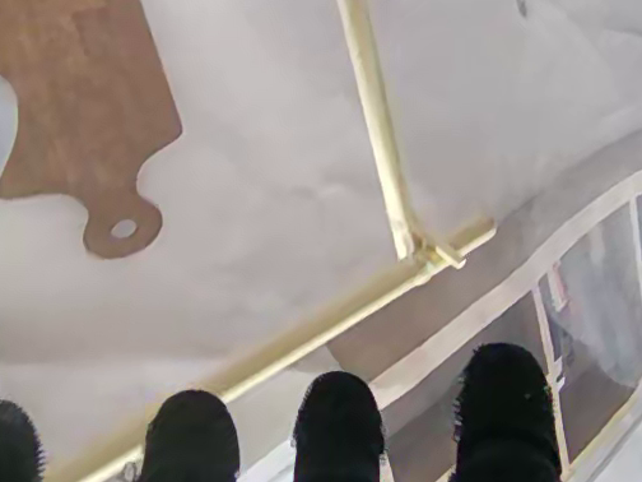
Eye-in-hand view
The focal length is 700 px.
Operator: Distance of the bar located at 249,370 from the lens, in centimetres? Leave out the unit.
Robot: 31.9
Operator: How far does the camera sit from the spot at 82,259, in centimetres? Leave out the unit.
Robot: 52.8
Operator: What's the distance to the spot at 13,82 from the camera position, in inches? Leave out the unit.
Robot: 19.5
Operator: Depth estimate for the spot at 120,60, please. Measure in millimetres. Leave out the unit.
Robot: 539
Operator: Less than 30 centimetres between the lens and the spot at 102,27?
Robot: no
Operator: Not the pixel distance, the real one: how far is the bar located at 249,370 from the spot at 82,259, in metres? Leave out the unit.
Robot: 0.260
